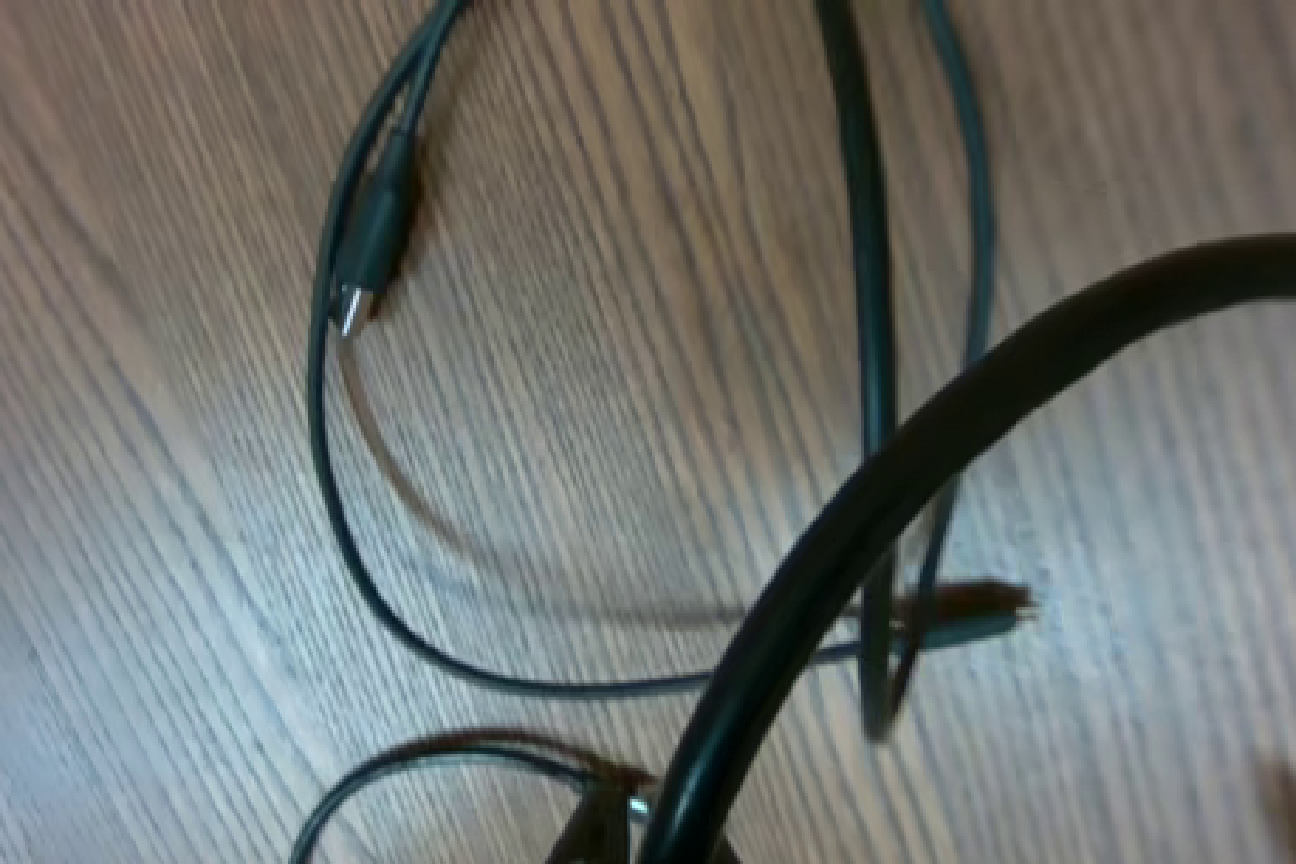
width of the black plug at (376, 230) in centimeters? Answer: 1.6 centimetres
Give the true size of the black plug at (376, 230) along its longest axis. In centimeters, please. Answer: 4.9 centimetres
Depth estimate for the black plug at (376, 230), please. In centimeters, please. Answer: 21.9 centimetres
